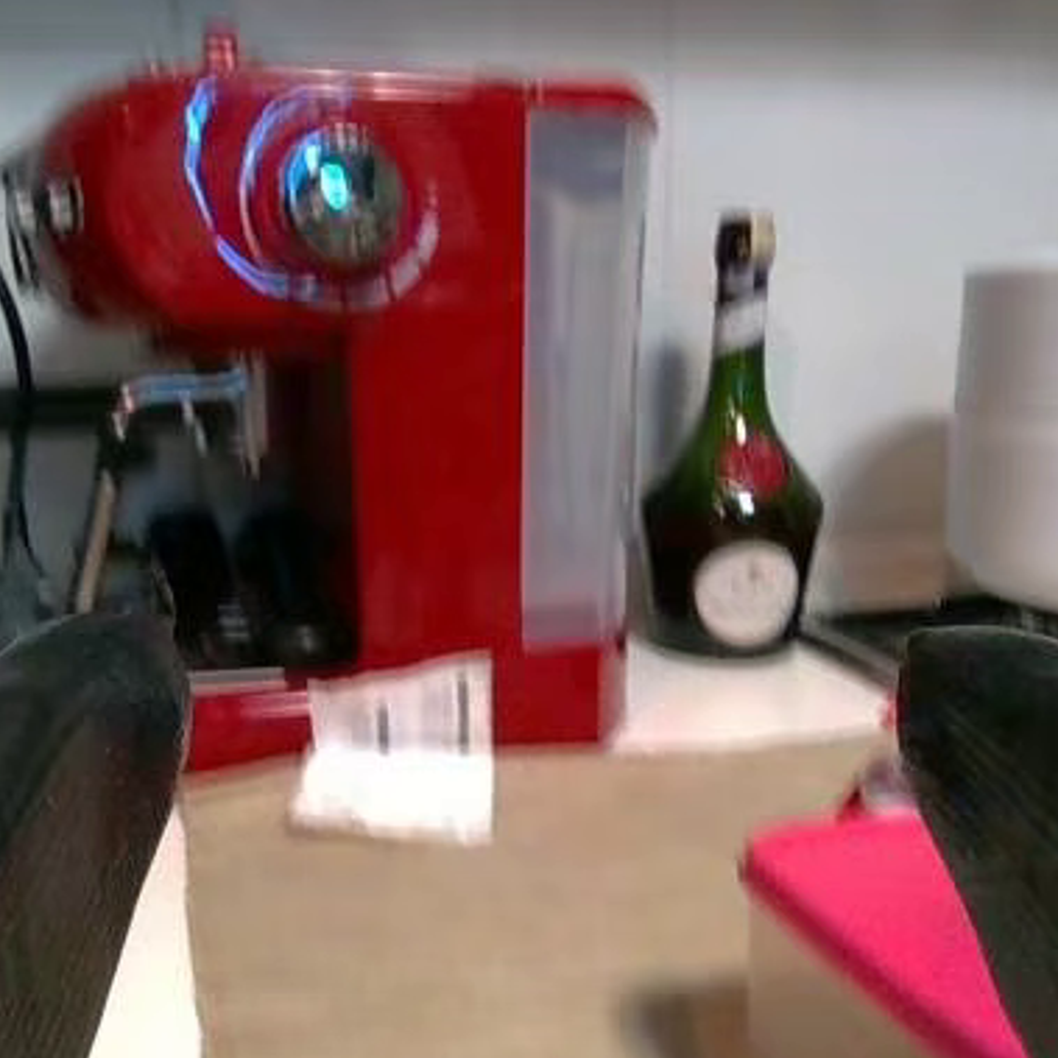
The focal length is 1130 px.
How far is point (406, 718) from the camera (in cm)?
44.9
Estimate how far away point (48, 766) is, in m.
0.07
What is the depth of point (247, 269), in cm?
42.0
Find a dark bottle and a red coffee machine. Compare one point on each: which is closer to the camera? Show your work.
Dark bottle: at (729, 520), depth ~ 60.0 cm
Red coffee machine: at (375, 269), depth ~ 42.8 cm
Depths: 42.8 < 60.0
Answer: red coffee machine
